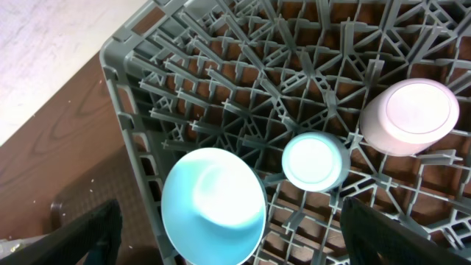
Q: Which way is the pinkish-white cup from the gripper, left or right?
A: Right.
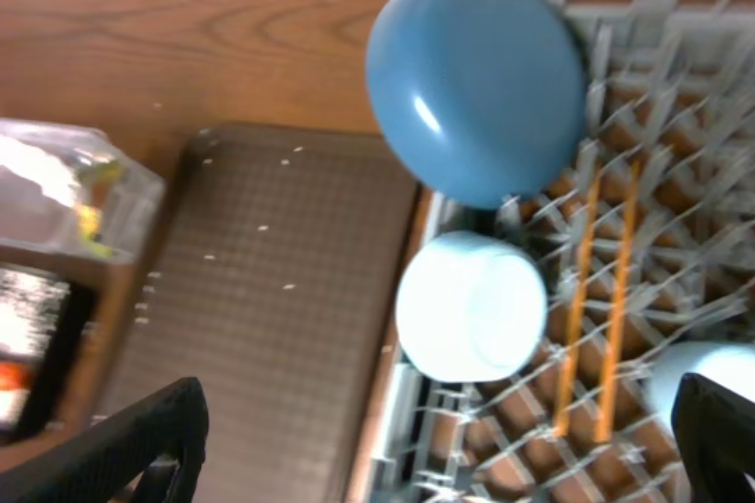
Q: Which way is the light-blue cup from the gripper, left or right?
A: Right.
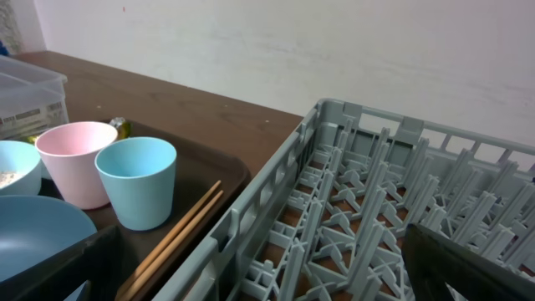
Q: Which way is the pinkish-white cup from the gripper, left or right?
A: Left.
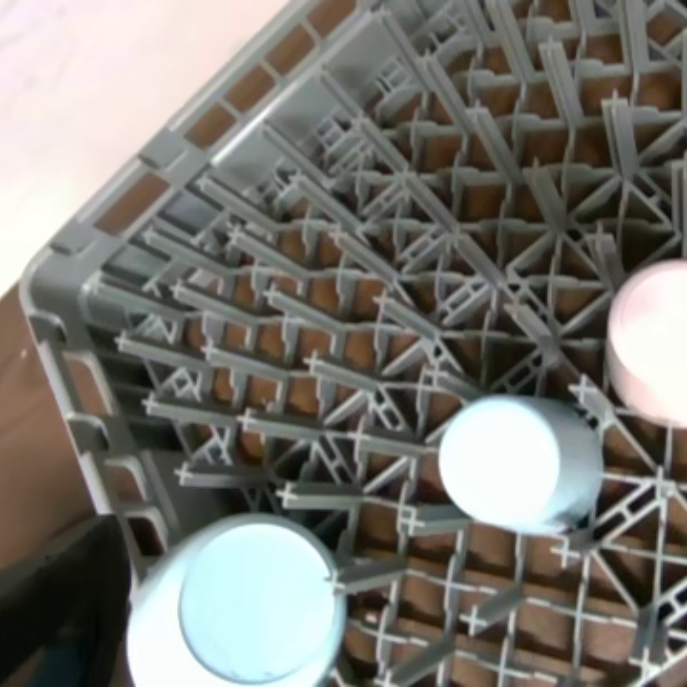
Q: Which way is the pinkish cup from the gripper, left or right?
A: Right.
